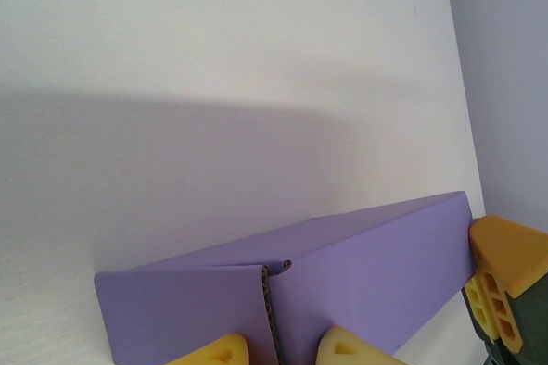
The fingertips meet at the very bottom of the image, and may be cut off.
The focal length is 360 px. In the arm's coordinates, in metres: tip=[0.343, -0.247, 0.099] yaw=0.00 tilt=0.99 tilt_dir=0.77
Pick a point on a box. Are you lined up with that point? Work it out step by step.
Box: pixel (372, 276)
Where the gripper would land if lowered straight down: (126, 325)
Error right in the picture: about 0.030 m
Error up in the picture: about 0.020 m
Picture right, in the arm's axes = (cos(yaw), sin(yaw)) = (cos(0.00), sin(0.00)) = (1.000, 0.000)
Picture up, in the arm's axes = (-sin(yaw), cos(yaw)) = (0.000, 1.000)
Move = error right * picture right + error up * picture up = 0.030 * (1.000, 0.000) + 0.020 * (0.000, 1.000) = (0.030, 0.020) m
Goal = tip + move = (0.343, -0.247) + (0.030, 0.020) = (0.373, -0.227) m
Length of the move = sqrt(0.030^2 + 0.020^2) = 0.036 m
Lined up (within 0.02 m)? 0.036 >= 0.02, so no
